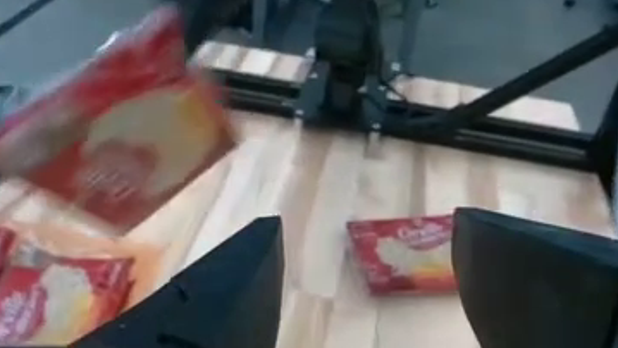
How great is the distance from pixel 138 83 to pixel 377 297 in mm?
360

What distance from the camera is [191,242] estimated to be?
0.627m

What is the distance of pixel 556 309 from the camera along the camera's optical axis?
6.7 centimetres

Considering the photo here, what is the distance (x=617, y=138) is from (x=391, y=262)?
0.397 metres

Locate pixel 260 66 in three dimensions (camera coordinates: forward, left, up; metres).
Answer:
(0.943, 0.082, 0.184)

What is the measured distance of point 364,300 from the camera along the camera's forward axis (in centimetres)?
58.4

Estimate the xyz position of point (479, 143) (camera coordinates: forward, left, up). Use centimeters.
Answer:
(81.9, -25.2, 4.5)

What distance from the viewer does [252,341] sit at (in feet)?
0.265

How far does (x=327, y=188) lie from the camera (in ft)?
2.365

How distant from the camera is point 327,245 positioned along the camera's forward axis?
0.642m

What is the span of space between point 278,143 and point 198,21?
46.9 centimetres

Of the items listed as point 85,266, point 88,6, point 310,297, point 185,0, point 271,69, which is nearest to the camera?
point 185,0

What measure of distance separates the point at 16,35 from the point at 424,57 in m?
2.187

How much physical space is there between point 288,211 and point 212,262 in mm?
599

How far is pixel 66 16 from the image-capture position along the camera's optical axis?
10.200 ft

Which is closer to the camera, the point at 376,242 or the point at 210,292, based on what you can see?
the point at 210,292

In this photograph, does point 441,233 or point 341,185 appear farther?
point 341,185

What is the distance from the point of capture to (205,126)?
0.364m

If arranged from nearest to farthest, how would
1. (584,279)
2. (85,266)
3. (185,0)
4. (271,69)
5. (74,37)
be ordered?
1. (584,279)
2. (185,0)
3. (85,266)
4. (271,69)
5. (74,37)

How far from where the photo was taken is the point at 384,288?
22.72 inches

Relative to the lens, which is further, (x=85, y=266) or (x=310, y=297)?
(x=310, y=297)

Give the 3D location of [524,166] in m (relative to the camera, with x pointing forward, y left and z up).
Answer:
(0.807, -0.313, 0.012)

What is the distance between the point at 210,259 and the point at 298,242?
56.2cm
